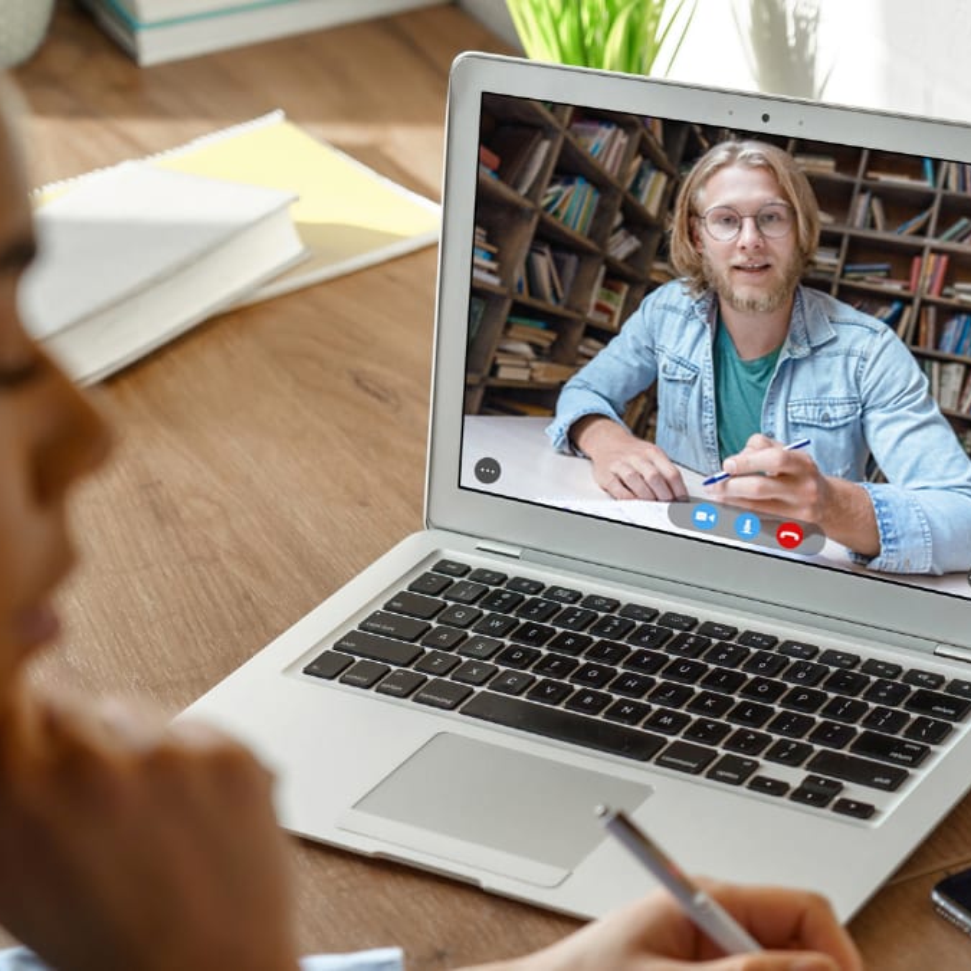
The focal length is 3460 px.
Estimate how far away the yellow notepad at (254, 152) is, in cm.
191.2
